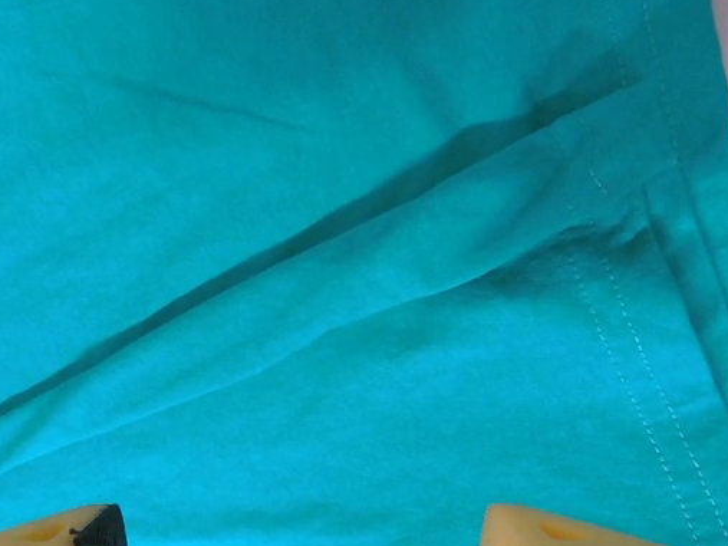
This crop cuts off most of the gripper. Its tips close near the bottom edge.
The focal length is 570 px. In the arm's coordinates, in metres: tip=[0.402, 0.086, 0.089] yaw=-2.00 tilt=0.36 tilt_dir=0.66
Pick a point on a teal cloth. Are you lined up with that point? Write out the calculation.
Teal cloth: at (303, 266)
Where the gripper would land: (385, 370)
Gap right in the picture ~ -0.025 m
Gap up in the picture ~ 0.029 m
Picture right, in the arm's axes = (cos(yaw), sin(yaw)) = (cos(-2.00), sin(-2.00)) = (-0.416, -0.909)
Picture up, in the arm's axes = (-sin(yaw), cos(yaw)) = (0.909, -0.416)
Move = gap right * picture right + gap up * picture up = -0.025 * (-0.416, -0.909) + 0.029 * (0.909, -0.416) = (0.037, 0.011) m
Goal = tip + move = (0.402, 0.086) + (0.037, 0.011) = (0.439, 0.097) m
Length of the move = sqrt(0.037**2 + 0.011**2) = 0.039 m
Lined up (within 0.02 m)? 0.039 >= 0.02, so no
